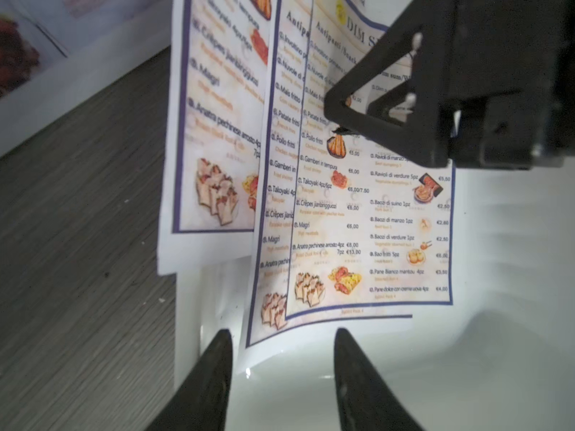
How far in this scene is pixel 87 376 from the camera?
13.0cm

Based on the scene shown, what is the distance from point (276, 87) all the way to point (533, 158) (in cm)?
10.5

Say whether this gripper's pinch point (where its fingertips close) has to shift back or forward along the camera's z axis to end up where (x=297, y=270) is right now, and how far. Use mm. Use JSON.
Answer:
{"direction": "forward", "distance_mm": 59}

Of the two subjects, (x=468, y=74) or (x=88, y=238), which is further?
(x=88, y=238)

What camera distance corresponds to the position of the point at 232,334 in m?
0.150

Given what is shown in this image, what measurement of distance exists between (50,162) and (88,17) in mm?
73

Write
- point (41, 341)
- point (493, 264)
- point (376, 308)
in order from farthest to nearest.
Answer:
1. point (493, 264)
2. point (376, 308)
3. point (41, 341)

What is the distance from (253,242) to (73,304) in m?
0.104

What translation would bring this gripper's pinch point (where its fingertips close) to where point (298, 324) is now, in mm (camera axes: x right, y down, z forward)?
(11, 19, 63)

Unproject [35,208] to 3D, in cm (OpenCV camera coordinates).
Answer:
(-13.5, -0.4, 12.3)

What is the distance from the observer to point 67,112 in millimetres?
128

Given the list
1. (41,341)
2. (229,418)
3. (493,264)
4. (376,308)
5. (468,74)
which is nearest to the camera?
(468,74)

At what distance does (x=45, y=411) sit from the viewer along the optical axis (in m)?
0.125

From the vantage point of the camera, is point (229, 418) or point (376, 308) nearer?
point (229, 418)

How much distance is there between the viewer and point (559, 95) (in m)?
0.074

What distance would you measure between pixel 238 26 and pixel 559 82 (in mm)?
109

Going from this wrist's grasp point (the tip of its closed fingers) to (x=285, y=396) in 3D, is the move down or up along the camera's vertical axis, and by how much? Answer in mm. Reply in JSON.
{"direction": "down", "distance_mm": 59}

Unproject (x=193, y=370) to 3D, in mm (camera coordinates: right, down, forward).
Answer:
(-28, 44, 73)

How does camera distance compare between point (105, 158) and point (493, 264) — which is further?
point (493, 264)

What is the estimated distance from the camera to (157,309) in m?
0.141

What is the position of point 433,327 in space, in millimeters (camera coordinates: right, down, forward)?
(112, 81, 194)

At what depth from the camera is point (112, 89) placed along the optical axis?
0.441 ft

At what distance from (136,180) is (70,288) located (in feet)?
0.212

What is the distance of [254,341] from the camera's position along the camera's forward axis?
0.465 ft

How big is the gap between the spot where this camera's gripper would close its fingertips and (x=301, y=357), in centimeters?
7.8

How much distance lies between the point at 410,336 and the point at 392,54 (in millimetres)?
178

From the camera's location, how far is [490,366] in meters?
0.186
